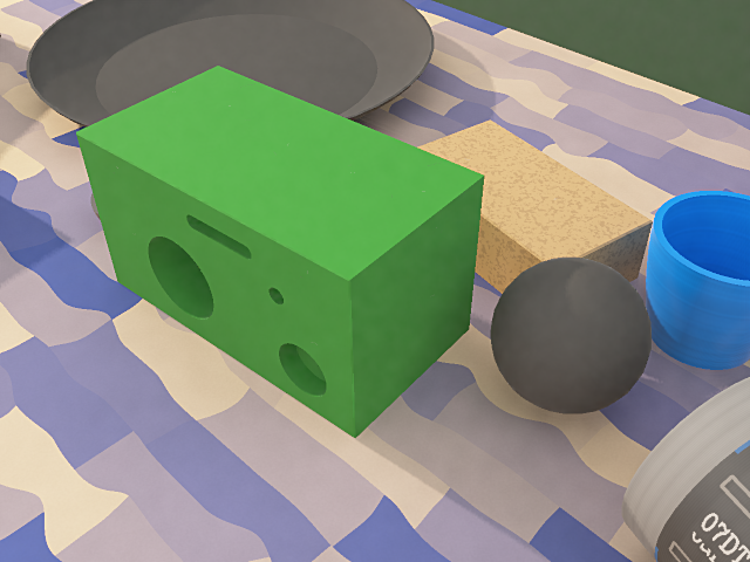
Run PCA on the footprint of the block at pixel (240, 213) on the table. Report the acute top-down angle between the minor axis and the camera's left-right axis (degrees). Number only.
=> 51
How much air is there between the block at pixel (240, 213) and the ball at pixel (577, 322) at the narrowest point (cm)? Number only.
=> 1.7
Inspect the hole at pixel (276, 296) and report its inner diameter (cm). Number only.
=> 0.7
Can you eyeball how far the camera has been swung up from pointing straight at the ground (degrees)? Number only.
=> 49
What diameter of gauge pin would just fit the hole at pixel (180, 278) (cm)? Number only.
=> 3.8
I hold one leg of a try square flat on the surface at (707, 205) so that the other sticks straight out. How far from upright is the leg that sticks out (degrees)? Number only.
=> 87
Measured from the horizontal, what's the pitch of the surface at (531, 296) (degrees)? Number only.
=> 37
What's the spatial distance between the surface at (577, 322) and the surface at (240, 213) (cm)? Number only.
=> 11.7
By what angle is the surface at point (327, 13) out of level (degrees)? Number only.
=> 24
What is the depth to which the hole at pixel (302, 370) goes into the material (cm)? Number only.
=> 0.9
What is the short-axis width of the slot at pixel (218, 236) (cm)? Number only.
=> 0.6
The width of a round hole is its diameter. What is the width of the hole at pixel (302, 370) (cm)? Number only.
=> 2.3
